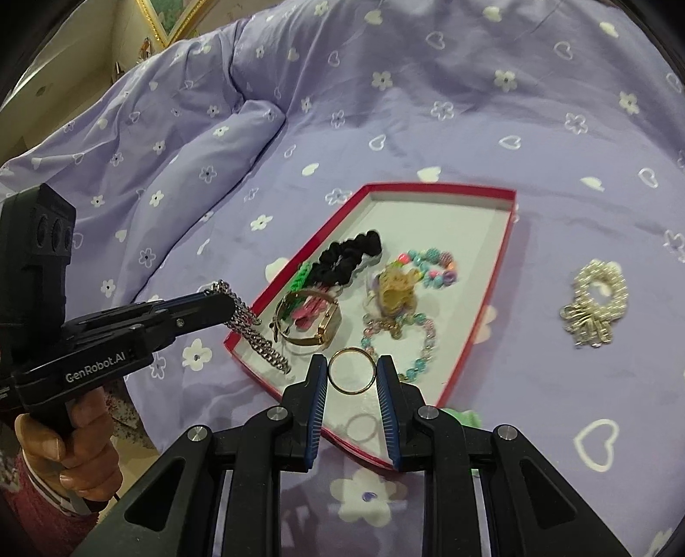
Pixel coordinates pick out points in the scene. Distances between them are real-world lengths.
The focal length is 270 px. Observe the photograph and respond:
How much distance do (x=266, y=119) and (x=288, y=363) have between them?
672mm

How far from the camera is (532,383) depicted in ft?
0.45

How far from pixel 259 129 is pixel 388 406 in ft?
2.44

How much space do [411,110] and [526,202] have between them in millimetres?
292

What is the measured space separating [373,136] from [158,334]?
49.0cm

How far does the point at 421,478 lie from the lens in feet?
0.40

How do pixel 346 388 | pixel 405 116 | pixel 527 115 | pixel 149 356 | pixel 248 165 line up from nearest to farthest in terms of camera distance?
pixel 149 356, pixel 346 388, pixel 527 115, pixel 405 116, pixel 248 165

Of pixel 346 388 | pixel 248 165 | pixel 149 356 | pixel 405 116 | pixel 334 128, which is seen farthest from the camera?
pixel 248 165

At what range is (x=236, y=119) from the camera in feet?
2.00

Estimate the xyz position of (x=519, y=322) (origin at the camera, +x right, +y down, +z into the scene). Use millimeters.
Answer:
(138, 33, 173)

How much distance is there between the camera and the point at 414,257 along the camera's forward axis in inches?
10.21

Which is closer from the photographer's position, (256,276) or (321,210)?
(256,276)

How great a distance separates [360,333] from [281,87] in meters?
0.71

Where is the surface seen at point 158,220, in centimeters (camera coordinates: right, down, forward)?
(-42.7, -14.1, 50.2)

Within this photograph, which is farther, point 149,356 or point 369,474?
point 369,474

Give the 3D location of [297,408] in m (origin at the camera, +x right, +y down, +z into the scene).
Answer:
(-0.016, 0.044, 0.084)

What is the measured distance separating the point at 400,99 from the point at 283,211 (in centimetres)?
31.4

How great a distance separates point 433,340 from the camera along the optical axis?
0.19 metres

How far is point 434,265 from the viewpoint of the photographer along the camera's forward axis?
24.7cm

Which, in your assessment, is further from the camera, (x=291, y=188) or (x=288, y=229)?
(x=291, y=188)

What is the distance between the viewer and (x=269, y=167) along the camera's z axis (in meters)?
0.60

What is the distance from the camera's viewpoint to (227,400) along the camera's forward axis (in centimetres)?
19.7

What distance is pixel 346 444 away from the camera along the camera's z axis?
13.7 centimetres
